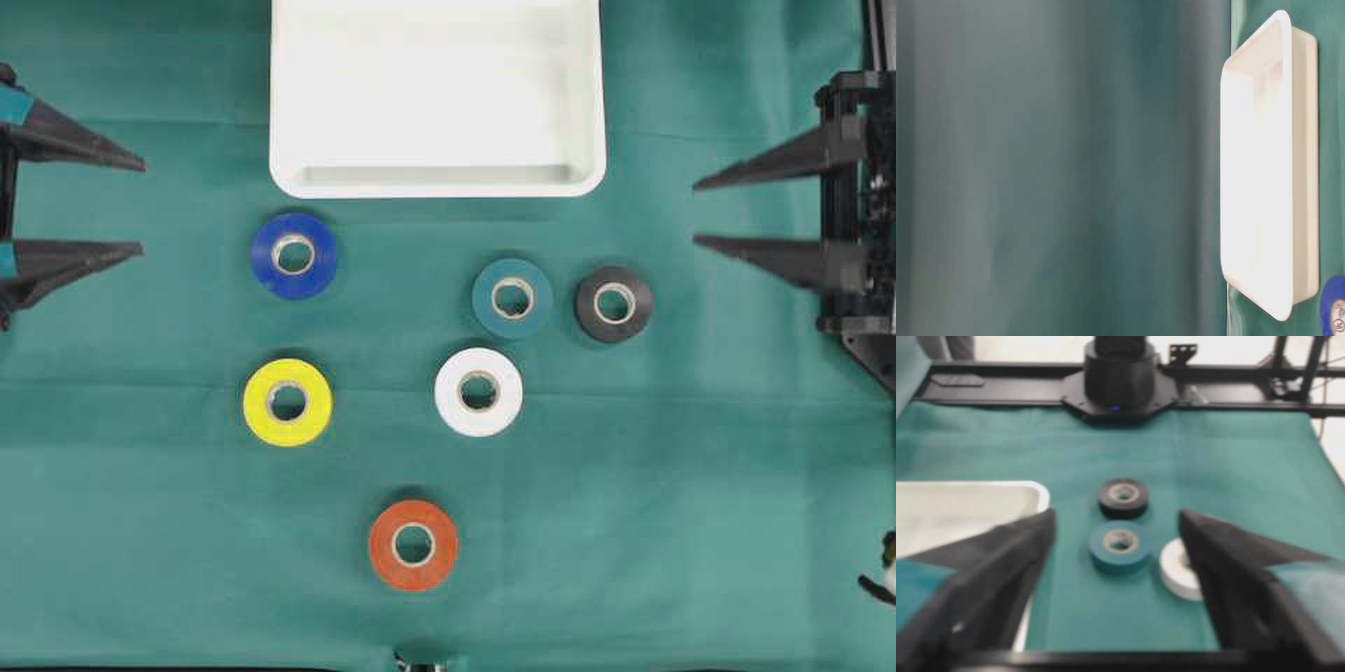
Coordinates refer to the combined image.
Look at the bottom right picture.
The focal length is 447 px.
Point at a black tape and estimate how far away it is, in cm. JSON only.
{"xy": [1106, 499], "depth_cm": 57.1}
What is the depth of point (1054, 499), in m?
0.60
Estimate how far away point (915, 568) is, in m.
0.10
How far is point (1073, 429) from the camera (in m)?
0.74
